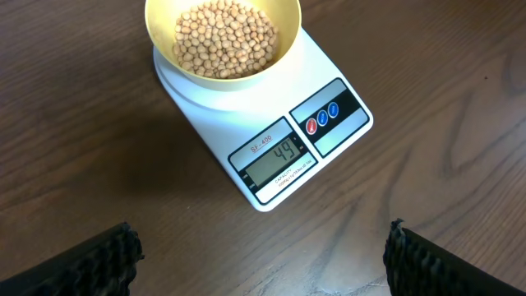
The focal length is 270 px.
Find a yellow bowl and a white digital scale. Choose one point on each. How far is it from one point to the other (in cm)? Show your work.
Yellow bowl: at (280, 16), depth ≈ 23.0 cm
White digital scale: at (276, 127), depth ≈ 24.8 cm
Gap in the image plane ≈ 9.5 cm
Depth gap = 24.8 - 23.0 = 1.8 cm
Straight-line distance = √(gap in the image plane² + depth gap²) = √(9.5² + 1.8²) = 9.7 cm
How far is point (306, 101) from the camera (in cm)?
25.9
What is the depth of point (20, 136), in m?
0.243
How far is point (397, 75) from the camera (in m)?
0.304
